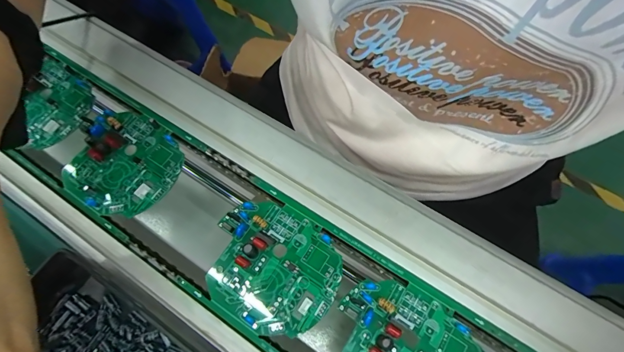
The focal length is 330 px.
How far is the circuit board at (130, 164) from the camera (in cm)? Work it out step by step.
Edge pixels: (155, 121), (95, 211)
Real span: about 8.7 cm
Span in the image = sqrt((155 - 95)^2 + (211 - 121)^2) = 108 px
Depth = focal length * real span / span in the image = 330 * 8.7 / 108 = 26.6 cm
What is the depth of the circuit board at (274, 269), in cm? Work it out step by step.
Edge pixels: (205, 274), (342, 274)
Real span: about 9.7 cm
Span in the image = 342 - 205 = 137 px
Depth = focal length * real span / span in the image = 330 * 9.7 / 137 = 23.4 cm
